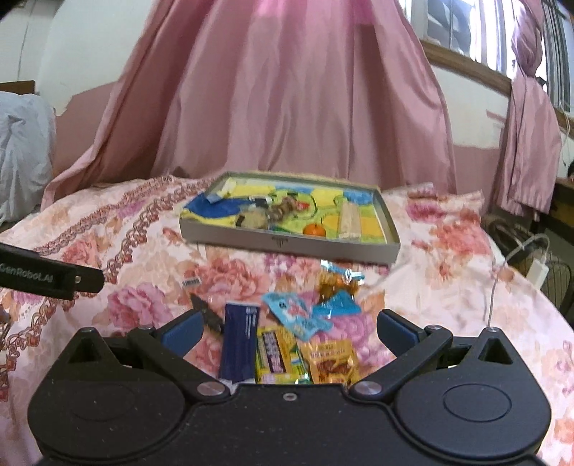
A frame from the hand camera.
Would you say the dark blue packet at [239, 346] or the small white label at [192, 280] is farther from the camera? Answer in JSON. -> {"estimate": "small white label"}
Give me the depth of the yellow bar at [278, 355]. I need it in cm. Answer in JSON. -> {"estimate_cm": 26.7}
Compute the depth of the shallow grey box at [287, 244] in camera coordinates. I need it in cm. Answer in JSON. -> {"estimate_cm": 39.7}
